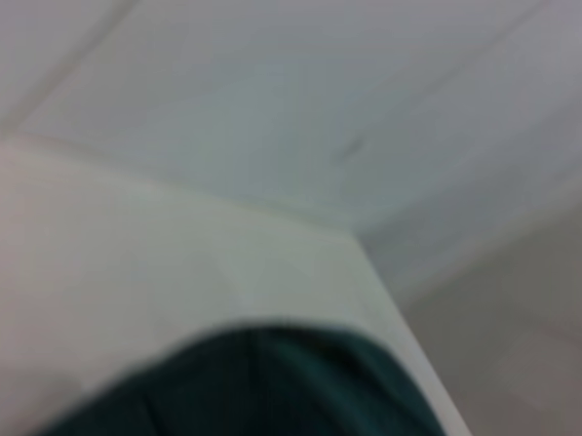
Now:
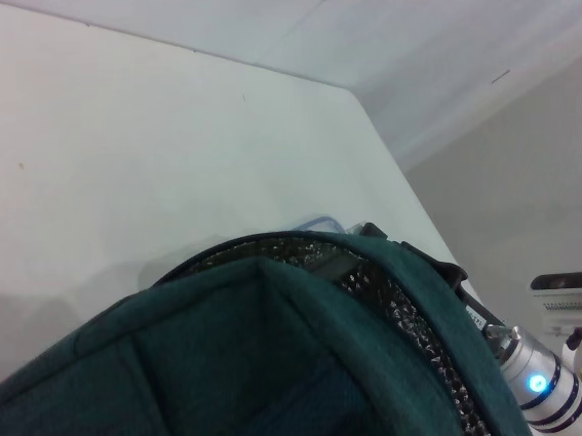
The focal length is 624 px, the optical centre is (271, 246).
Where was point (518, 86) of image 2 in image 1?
[502, 241]
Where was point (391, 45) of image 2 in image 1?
[386, 202]
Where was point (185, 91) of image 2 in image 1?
[213, 234]
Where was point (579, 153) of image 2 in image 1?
[561, 303]
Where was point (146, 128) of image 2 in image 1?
[182, 263]
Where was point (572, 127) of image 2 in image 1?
[553, 280]
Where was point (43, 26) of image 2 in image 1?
[109, 180]
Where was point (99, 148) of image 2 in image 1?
[146, 277]
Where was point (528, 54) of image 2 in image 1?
[508, 214]
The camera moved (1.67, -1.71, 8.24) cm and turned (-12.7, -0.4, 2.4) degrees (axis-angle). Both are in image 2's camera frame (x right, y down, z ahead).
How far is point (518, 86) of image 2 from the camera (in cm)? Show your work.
Same point in image 1: (502, 241)
Lens distortion: small
Without the rotation = (502, 241) rotated by (12.7, 0.4, -2.4) degrees = (510, 90)
Disparity in x = 510 − 518 = -8 px, too small to triangulate
Estimated depth ≈ 129.7 cm
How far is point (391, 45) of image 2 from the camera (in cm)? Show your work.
Same point in image 1: (386, 202)
Lens distortion: small
Without the rotation = (386, 202) rotated by (12.7, 0.4, -2.4) degrees = (391, 53)
Disparity in y = 53 − 45 = 8 px, too small to triangulate
Estimated depth ≈ 80.2 cm
